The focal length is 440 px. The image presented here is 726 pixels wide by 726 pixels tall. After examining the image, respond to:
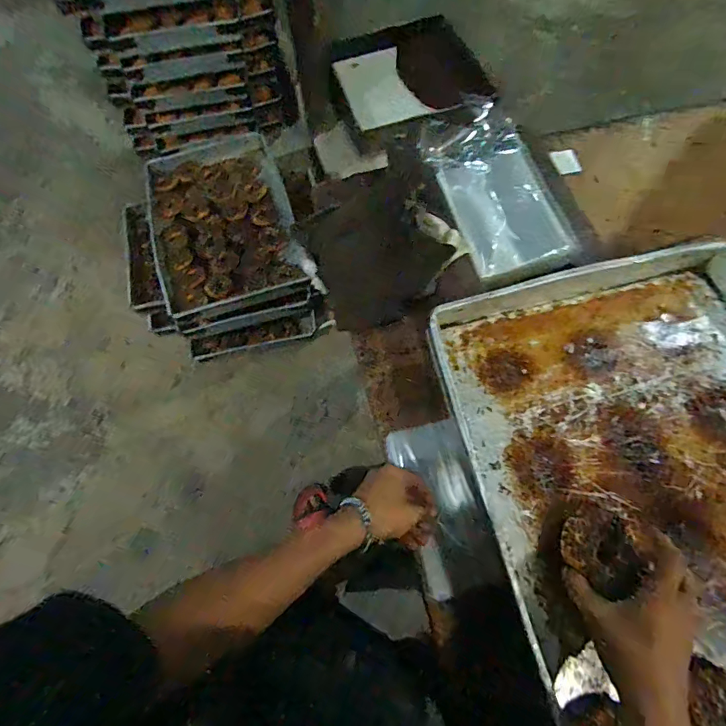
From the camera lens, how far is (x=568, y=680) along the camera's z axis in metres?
0.47

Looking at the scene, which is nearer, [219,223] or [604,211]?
[604,211]

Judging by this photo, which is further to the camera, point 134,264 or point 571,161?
point 134,264

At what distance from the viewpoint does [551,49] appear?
2.08 metres

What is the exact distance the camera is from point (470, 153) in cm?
64.6

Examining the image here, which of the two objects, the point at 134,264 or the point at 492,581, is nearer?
the point at 492,581

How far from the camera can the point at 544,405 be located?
1.812ft

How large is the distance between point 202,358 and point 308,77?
50.00 inches

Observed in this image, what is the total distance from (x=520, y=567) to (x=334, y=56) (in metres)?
1.82

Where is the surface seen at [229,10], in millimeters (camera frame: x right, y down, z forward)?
(-407, -1077, 1276)

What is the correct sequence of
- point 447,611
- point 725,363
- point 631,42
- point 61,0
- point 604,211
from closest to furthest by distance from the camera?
point 447,611, point 725,363, point 604,211, point 61,0, point 631,42

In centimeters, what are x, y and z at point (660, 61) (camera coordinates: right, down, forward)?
(140.7, -142.7, 205.0)

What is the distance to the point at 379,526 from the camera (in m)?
0.46

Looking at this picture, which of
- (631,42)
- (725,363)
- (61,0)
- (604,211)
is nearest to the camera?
(725,363)

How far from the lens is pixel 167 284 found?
1.25m

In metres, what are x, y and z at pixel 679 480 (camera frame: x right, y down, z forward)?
(0.357, 0.131, 0.525)

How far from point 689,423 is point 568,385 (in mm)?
142

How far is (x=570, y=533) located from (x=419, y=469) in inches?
6.66

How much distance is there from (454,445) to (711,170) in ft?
2.10

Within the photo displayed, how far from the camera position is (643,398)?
0.55 m

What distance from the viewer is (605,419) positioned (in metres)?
0.55

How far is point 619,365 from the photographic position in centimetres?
56.6

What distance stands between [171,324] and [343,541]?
1.14 meters
